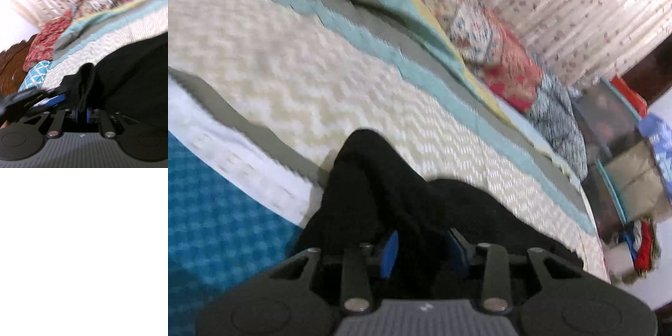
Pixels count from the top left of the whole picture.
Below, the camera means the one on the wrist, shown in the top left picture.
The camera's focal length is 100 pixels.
From the look of it, the carved wooden headboard located at (5, 68) is 77.1 centimetres from the camera.
The spot at pixel (41, 50) is farther from the camera than the spot at pixel (74, 66) by 49.0 centimetres.
The 3D distance between the carved wooden headboard located at (5, 68) and the spot at pixel (107, 120) comes to 112.7 centimetres.
How much farther the spot at pixel (81, 39) is than the spot at pixel (75, 68) from the camera: 14.5 centimetres.
The z-distance from the camera to the spot at pixel (107, 120) is 7.4 centimetres.
The z-distance from the camera to the spot at pixel (110, 47) is 26.4 centimetres.
